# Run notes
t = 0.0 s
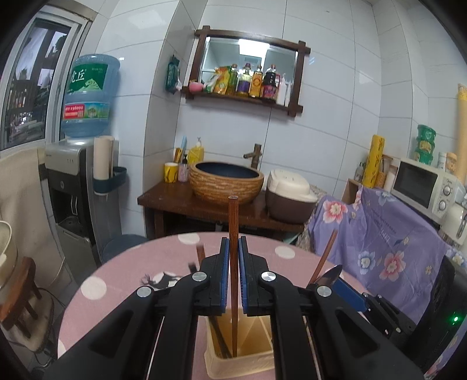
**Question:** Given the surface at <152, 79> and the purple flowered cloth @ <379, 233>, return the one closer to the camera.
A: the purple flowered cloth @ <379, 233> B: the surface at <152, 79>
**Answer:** B

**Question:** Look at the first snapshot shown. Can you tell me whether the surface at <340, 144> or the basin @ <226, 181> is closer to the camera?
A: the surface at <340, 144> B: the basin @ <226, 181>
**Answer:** B

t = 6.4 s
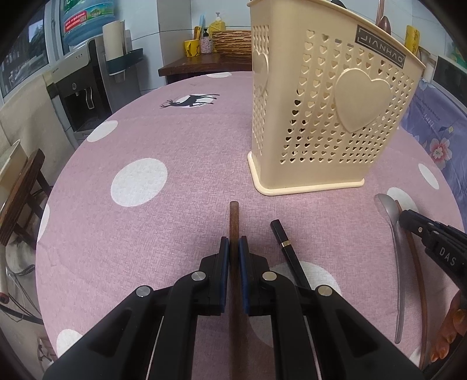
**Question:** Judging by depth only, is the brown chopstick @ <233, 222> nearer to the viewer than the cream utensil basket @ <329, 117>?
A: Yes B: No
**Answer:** B

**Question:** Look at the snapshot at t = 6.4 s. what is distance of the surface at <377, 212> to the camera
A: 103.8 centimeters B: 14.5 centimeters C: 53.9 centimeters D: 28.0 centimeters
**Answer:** B

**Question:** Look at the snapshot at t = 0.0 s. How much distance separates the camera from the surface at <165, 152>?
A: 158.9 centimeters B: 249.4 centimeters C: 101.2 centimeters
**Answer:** C

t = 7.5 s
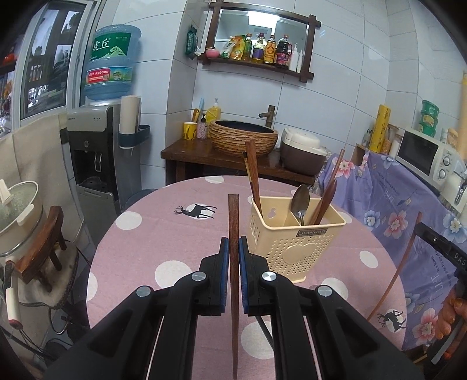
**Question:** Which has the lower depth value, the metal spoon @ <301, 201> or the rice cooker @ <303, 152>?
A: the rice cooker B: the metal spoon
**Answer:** B

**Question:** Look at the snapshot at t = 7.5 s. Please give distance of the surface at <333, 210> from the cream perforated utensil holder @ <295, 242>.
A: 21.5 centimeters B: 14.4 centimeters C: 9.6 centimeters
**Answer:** C

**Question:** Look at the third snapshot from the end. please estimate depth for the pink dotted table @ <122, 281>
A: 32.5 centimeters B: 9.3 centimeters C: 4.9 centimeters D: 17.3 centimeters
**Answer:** A

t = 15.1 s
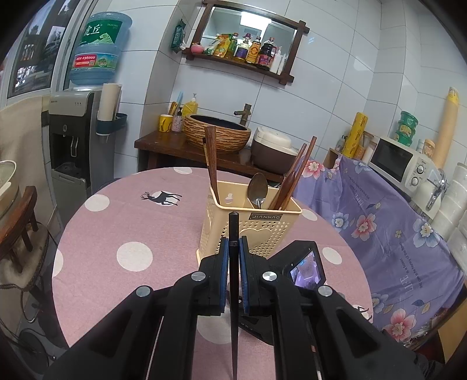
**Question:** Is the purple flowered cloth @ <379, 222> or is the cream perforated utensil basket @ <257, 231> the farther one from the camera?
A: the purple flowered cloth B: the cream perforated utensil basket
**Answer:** A

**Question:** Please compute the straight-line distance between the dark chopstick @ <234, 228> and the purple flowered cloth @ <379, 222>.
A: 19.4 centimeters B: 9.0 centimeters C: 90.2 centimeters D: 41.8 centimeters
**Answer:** C

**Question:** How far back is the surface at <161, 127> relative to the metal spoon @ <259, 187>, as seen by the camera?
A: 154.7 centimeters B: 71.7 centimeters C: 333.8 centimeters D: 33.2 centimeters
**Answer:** B

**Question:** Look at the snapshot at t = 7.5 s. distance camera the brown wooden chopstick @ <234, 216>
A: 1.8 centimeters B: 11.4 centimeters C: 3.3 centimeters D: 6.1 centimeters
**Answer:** B

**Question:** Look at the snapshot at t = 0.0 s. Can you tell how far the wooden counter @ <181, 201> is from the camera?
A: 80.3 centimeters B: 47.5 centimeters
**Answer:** A

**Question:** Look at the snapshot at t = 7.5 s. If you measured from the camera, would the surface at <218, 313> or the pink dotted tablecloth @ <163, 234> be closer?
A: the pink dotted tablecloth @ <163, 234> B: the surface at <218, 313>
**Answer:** B

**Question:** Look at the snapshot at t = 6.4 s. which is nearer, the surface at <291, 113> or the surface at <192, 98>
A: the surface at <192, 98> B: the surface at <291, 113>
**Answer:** B

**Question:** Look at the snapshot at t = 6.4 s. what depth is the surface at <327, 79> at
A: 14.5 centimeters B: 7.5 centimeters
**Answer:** B

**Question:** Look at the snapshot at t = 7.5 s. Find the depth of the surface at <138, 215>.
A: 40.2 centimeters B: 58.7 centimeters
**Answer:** A

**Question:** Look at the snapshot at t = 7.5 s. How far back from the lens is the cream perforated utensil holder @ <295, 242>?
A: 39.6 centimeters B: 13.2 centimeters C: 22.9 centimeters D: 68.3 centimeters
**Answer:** C

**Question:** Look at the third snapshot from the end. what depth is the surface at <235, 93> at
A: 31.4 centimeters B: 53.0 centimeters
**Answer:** A

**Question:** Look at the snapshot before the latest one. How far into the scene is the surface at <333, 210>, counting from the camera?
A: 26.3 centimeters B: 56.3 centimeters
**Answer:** A

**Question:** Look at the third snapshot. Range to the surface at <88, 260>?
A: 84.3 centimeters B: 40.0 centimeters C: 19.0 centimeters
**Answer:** A

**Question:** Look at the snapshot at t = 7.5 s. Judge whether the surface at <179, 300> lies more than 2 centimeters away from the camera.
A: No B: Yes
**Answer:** B

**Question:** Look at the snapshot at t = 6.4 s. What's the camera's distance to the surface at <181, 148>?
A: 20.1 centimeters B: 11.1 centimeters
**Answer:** A

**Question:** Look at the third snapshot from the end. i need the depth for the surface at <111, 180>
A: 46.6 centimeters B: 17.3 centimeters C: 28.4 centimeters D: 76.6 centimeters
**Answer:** B

